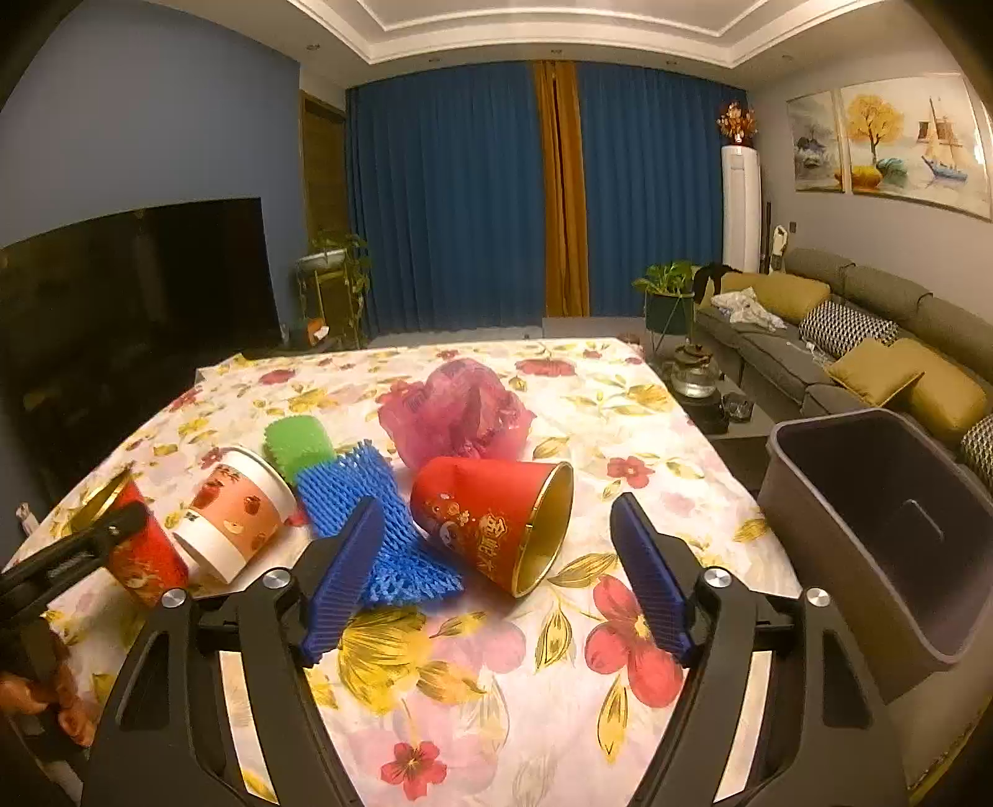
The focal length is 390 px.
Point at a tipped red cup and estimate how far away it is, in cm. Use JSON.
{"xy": [489, 521], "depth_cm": 19.6}
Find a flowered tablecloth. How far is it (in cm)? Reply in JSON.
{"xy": [471, 670], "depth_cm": 15.9}
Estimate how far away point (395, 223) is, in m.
2.942
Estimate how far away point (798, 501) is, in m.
0.178
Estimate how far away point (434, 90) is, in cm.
240.4
